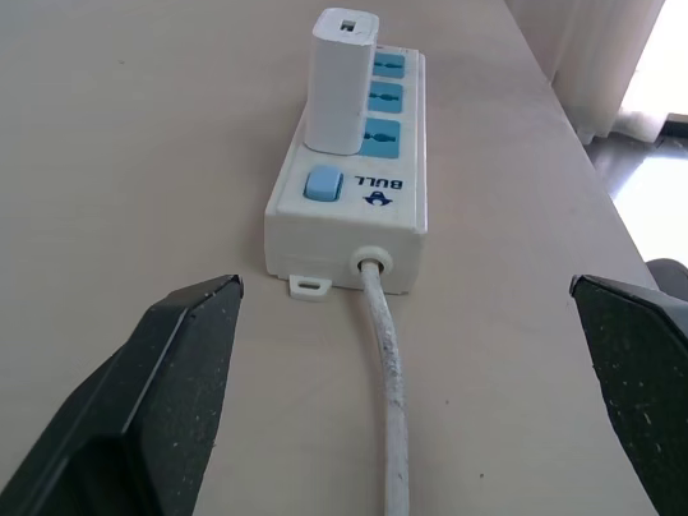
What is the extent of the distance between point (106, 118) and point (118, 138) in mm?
20

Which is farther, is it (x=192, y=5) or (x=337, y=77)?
(x=192, y=5)

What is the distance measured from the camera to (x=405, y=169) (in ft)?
0.638

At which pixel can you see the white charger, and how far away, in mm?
[338, 82], 181 mm

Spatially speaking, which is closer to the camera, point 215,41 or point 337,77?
point 337,77

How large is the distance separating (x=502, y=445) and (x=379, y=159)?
0.112 meters

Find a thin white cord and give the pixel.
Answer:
(388, 383)

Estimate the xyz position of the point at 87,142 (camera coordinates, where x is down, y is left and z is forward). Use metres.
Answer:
(-0.054, 0.120, 0.237)

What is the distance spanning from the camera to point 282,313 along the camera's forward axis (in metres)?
0.178

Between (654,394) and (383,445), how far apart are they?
87mm

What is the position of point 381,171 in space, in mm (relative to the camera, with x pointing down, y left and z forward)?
(-33, -14, 192)

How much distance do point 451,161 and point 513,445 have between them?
0.503 ft

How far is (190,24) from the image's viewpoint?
1.145 feet

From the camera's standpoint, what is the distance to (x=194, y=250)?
0.195 metres

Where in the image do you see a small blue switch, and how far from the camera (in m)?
(323, 182), 0.177 m

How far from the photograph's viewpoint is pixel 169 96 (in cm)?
27.4

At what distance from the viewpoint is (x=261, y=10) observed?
38.2 cm

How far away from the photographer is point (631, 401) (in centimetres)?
8.0

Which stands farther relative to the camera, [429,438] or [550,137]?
[550,137]

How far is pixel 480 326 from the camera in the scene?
18.4 cm
